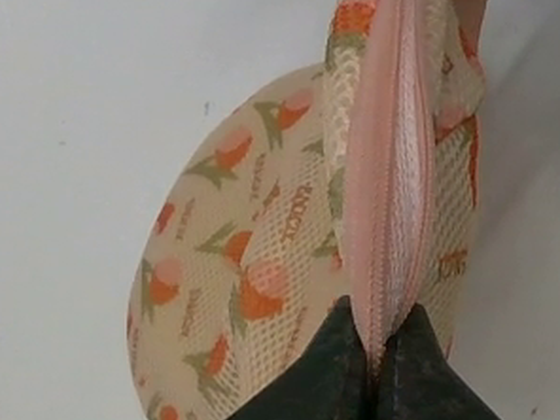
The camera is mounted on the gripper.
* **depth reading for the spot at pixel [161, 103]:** 444 millimeters.
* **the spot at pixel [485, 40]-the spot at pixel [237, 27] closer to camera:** The spot at pixel [485, 40].
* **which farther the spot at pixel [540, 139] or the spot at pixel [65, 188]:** The spot at pixel [65, 188].
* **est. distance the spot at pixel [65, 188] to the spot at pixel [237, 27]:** 137 millimeters.
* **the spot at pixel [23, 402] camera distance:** 423 millimeters.
